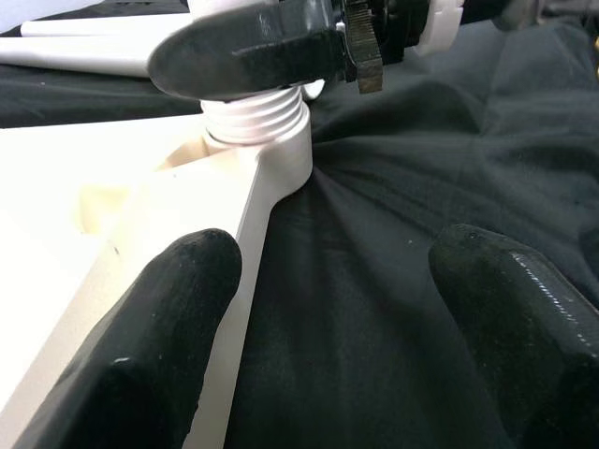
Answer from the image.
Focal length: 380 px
<question>From the camera, how far is pixel (302, 162) in centimetres?</question>
<answer>19.6 cm</answer>
<question>From the camera, how far is pixel (550, 163) in centimetres?</question>
<answer>20.7 cm</answer>
<question>From the camera, how far is pixel (372, 377) in centimetres?</question>
<answer>13.4 cm</answer>
